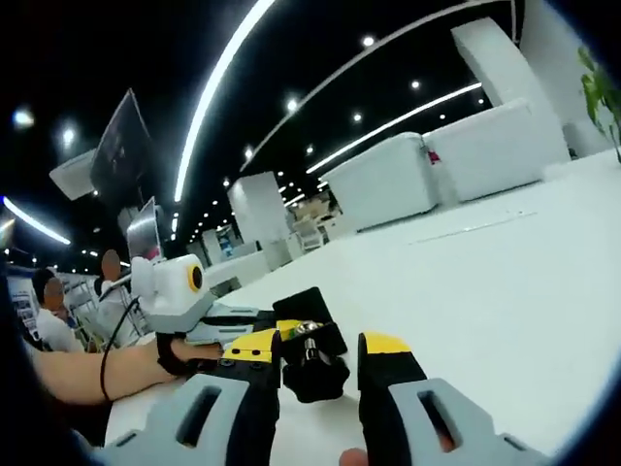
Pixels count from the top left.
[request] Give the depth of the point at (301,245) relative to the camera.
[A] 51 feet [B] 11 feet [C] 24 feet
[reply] B
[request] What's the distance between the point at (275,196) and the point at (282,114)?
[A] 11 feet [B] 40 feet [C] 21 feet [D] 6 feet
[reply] D
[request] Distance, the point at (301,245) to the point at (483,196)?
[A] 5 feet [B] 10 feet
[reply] B
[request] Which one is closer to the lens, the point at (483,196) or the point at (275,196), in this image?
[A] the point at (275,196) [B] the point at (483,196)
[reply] B
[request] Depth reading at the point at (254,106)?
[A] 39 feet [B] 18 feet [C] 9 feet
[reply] C
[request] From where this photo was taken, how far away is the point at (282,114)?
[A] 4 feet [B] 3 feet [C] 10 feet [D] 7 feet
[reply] C
